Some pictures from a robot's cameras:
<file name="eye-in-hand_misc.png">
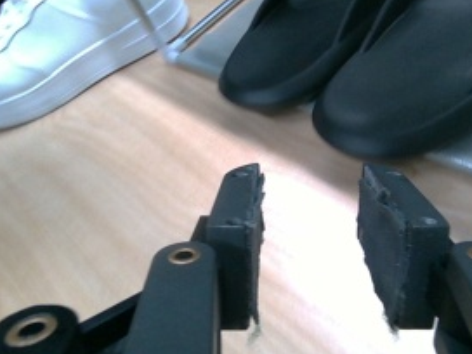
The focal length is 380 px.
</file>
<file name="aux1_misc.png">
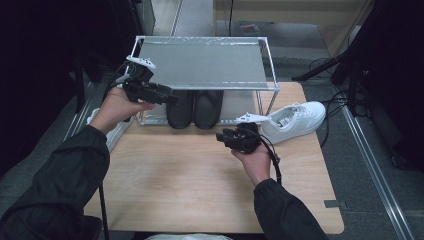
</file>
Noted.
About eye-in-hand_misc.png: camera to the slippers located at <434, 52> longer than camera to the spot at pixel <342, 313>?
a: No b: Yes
b: Yes
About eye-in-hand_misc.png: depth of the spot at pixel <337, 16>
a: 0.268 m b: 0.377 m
a: 0.268 m
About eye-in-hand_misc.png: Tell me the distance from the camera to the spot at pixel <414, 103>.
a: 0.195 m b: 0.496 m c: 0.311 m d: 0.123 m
a: 0.195 m
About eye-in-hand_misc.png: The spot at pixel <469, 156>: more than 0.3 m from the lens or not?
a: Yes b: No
b: No
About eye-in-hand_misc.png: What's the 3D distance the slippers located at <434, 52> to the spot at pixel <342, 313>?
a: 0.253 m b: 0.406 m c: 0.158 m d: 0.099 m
c: 0.158 m
